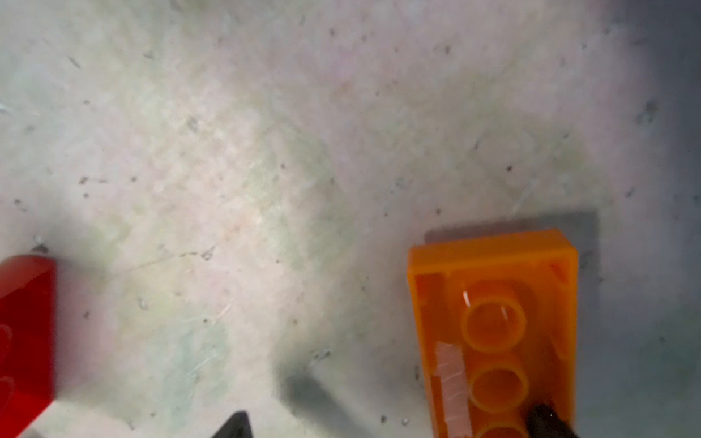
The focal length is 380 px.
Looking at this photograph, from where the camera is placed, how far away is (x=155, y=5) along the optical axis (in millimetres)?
77

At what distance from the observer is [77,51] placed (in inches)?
3.27

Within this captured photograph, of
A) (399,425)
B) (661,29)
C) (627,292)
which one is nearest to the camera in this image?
(661,29)

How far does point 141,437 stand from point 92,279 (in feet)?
0.172

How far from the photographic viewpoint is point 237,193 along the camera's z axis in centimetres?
9.0

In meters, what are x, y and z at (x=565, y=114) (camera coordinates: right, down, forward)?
(0.044, -0.020, 0.074)

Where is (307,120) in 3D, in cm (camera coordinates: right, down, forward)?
(-0.9, -2.0, 8.1)

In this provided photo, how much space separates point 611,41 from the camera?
2.67 inches

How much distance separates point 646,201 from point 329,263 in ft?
0.236

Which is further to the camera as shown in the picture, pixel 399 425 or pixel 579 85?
pixel 399 425

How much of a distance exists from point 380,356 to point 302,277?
29 millimetres

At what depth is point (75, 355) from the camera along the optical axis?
0.115 m

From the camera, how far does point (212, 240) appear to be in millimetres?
95

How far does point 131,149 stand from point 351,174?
0.164 ft

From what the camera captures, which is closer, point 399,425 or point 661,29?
point 661,29

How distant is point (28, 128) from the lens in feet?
0.298

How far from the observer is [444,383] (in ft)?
0.276

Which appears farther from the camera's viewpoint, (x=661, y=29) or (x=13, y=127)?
(x=13, y=127)

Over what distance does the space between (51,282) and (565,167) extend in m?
0.126

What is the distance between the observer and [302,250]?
93mm

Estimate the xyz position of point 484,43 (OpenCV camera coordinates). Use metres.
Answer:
(0.026, -0.032, 0.071)

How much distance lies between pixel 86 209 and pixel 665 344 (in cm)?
14.5

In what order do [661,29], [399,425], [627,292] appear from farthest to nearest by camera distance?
[399,425], [627,292], [661,29]
